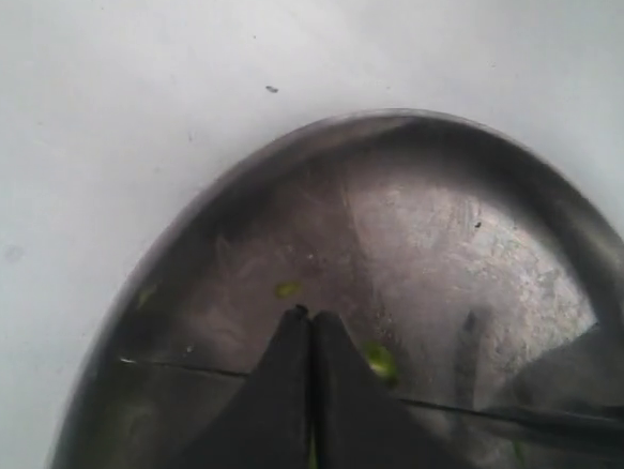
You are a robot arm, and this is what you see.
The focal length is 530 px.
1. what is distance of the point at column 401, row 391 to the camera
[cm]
Its depth is about 18.4 cm.
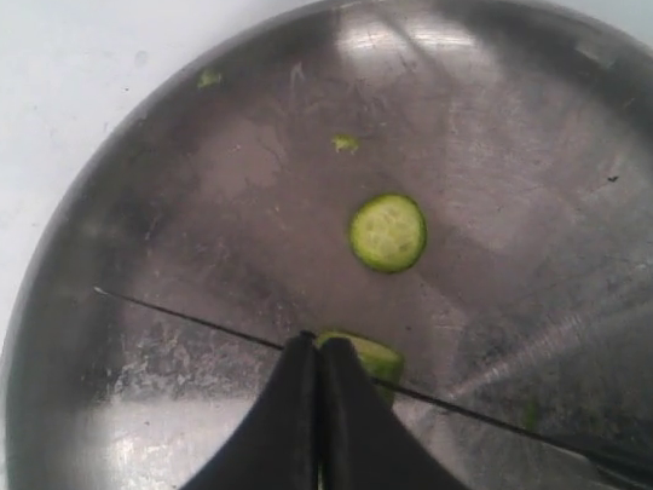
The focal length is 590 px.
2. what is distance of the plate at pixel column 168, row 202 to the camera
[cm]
Its depth is about 18.7 cm.
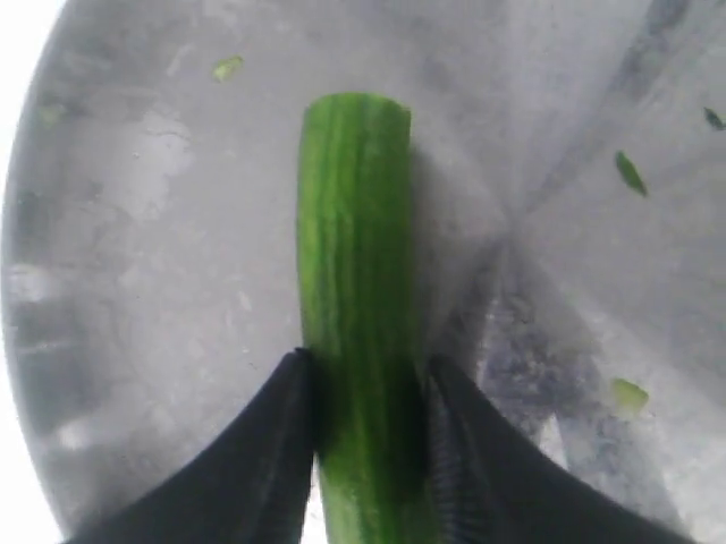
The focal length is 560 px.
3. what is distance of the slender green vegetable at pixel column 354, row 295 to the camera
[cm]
Its depth is about 10.9 cm.
